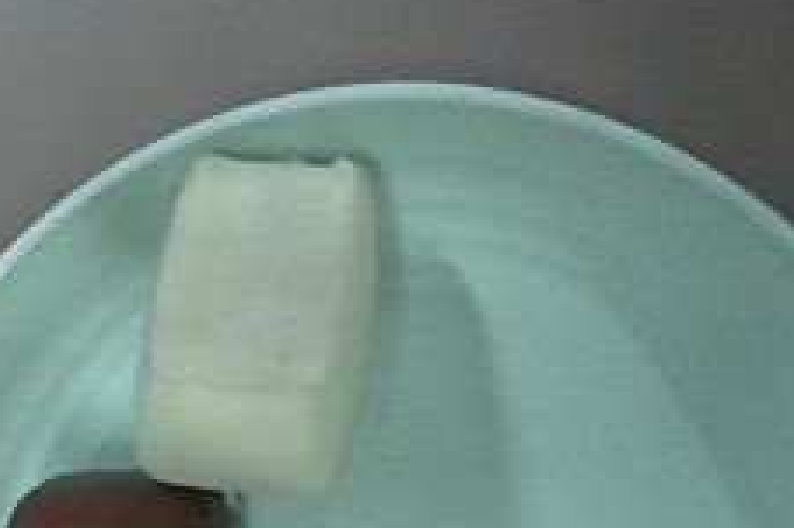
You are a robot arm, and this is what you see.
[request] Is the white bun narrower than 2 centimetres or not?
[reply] no
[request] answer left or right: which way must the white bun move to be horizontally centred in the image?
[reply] right
